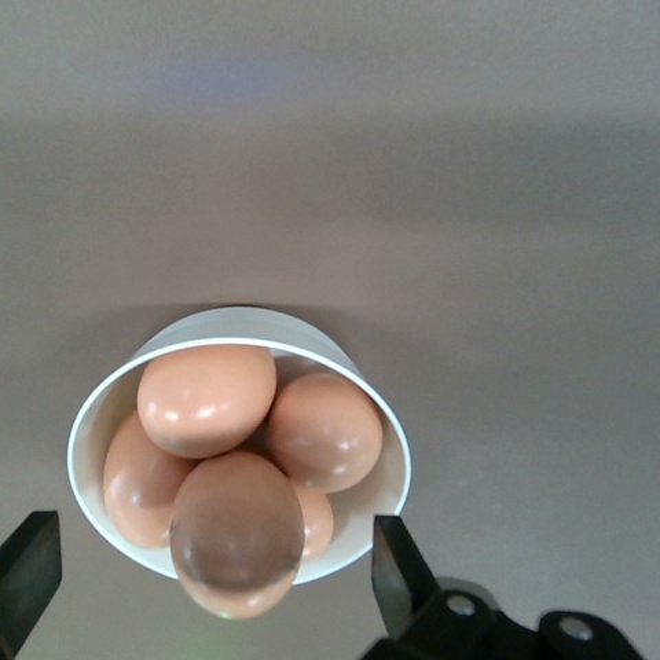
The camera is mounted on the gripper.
The span of the top egg from edge to edge is 1.6 in.
The range from the camera to the top egg is 6.0 in.
